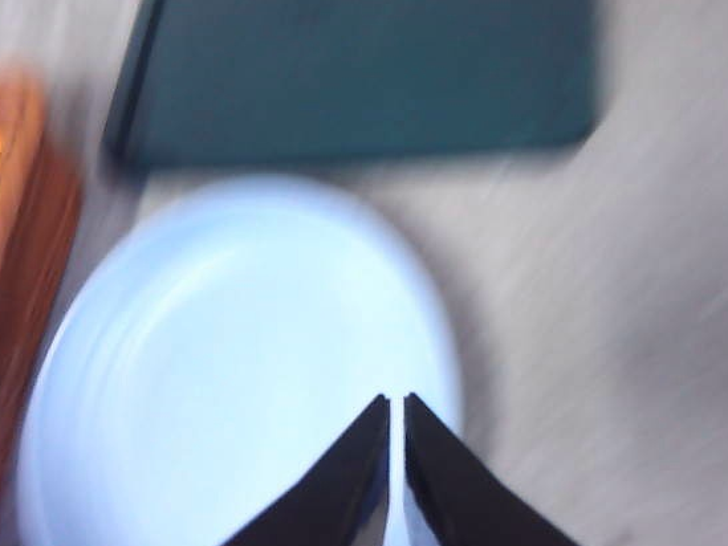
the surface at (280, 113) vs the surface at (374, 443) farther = surface at (280, 113)
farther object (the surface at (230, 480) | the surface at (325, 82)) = surface at (325, 82)
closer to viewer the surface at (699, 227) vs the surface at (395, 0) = surface at (699, 227)
